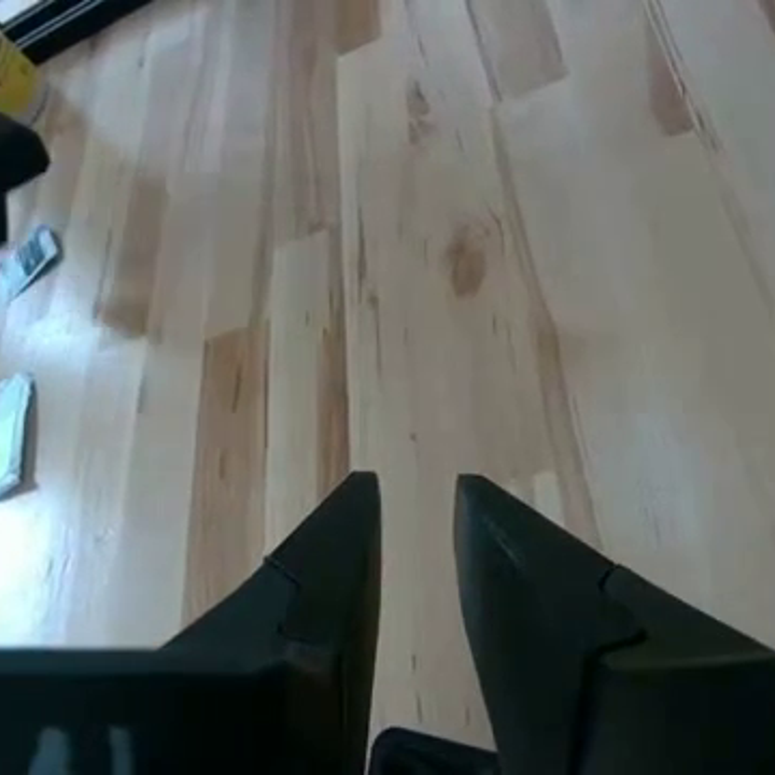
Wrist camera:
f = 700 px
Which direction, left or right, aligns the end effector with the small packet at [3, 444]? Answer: left
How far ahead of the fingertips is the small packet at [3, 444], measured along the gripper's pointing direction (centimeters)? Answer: ~29.8 centimeters
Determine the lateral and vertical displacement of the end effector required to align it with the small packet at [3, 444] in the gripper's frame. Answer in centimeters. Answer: left: 23.3 centimeters and down: 12.0 centimeters
